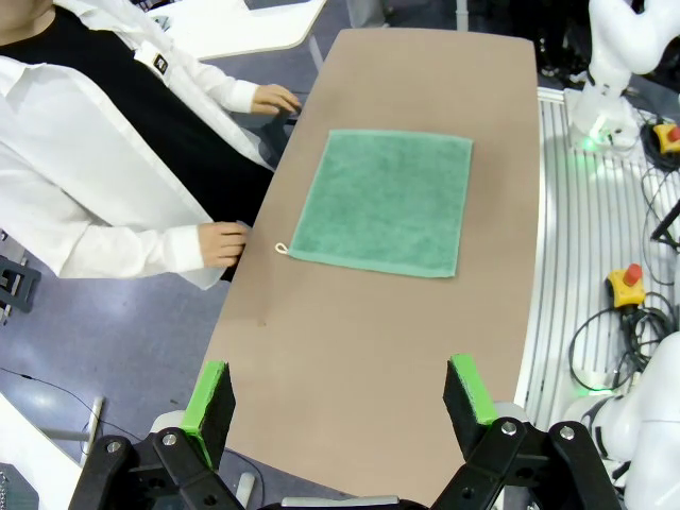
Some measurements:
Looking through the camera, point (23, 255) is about 2498 millimeters away.
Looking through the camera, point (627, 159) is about 830 millimeters away.
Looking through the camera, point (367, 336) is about 694 millimeters away.
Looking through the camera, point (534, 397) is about 696 millimeters away.
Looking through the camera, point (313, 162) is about 883 millimeters away.
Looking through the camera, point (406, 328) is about 683 millimeters away.
